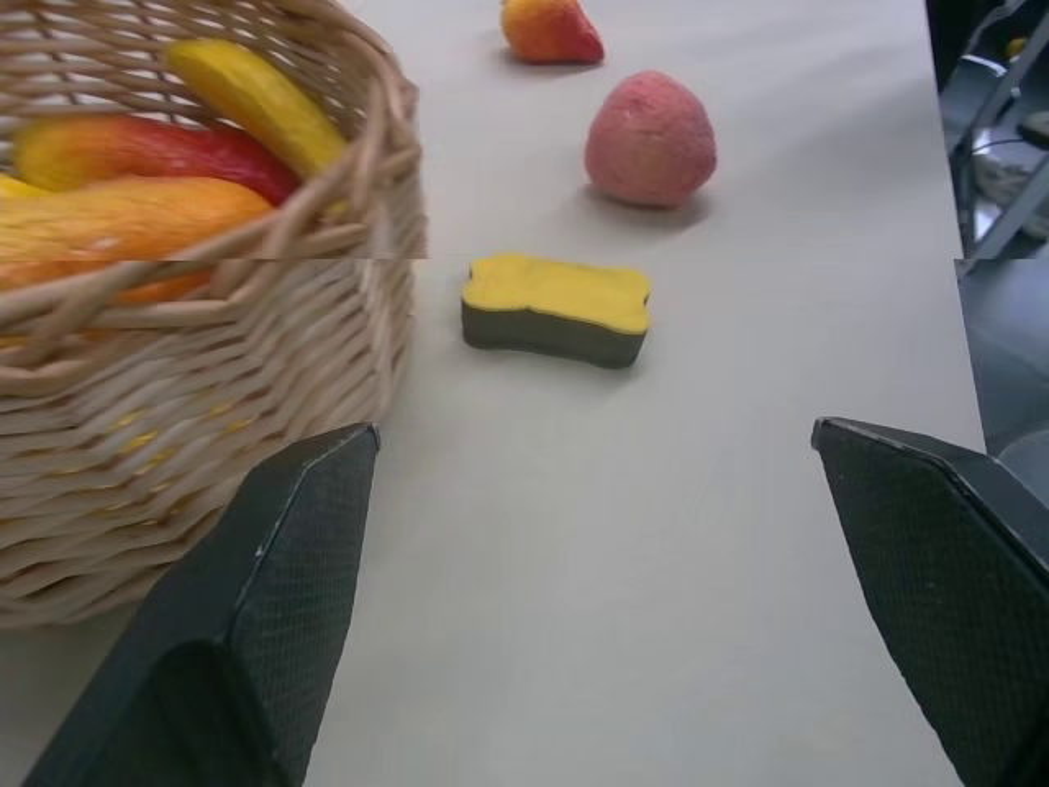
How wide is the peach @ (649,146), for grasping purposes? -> That'd be about 6.1 cm.
